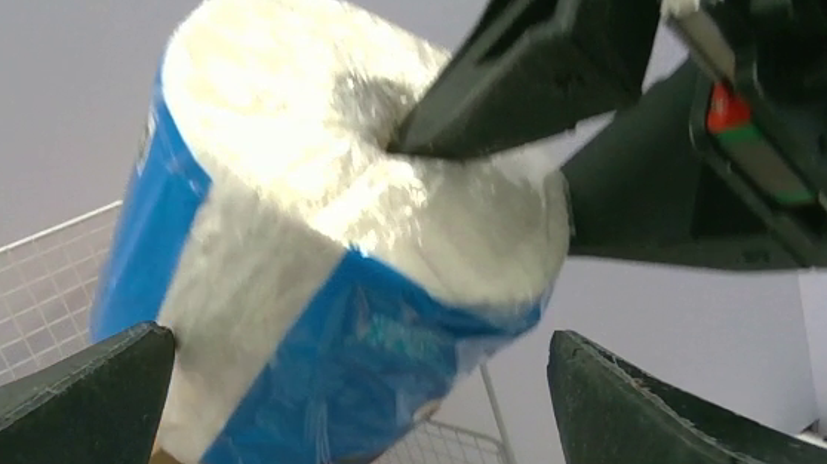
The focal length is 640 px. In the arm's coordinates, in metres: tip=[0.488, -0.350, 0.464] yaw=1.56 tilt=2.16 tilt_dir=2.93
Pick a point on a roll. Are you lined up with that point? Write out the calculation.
Roll: at (332, 261)
Going straight down, the gripper lands at: (356, 341)
Gap right in the picture: about 0.004 m
Gap up in the picture: about -0.024 m (as if seen from straight overhead; perspective puts the point's pixel above the landing spot)
Picture right, in the arm's axes = (cos(yaw), sin(yaw)) = (cos(1.56), sin(1.56)) = (0.011, 1.000)
Picture up, in the arm's axes = (-sin(yaw), cos(yaw)) = (-1.000, 0.011)
Move = gap right * picture right + gap up * picture up = 0.004 * (0.011, 1.000) + (-0.024) * (-1.000, 0.011) = (0.024, 0.004) m
Target = tip + move = (0.488, -0.350) + (0.024, 0.004) = (0.512, -0.346) m
Length of the move = sqrt(0.024^2 + 0.004^2) = 0.024 m
Lined up (within 0.02 m)? 0.024 >= 0.02, so no
